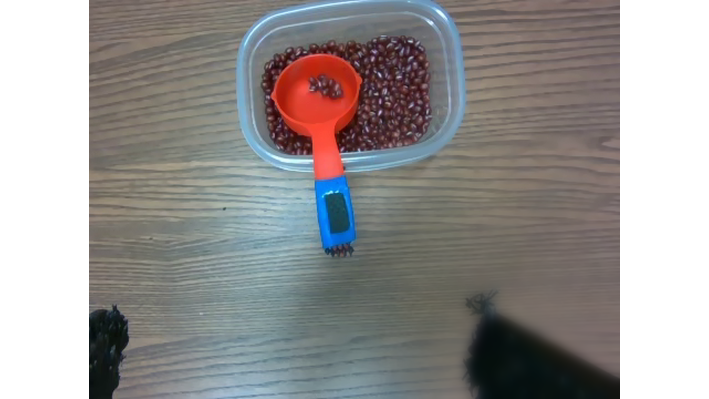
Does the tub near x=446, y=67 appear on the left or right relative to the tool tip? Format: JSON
{"result": "right"}

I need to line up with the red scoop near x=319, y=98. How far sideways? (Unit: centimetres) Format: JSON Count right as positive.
{"right_cm": 1.2}

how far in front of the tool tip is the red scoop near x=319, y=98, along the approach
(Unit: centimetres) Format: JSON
{"result_cm": 23.2}

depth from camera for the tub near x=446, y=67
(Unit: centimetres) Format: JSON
{"result_cm": 25.6}

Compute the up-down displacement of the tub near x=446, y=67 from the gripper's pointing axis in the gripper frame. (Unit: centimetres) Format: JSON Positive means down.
{"down_cm": -5.0}

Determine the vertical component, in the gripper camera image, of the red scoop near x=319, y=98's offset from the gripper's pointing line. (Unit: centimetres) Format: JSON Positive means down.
{"down_cm": -2.3}

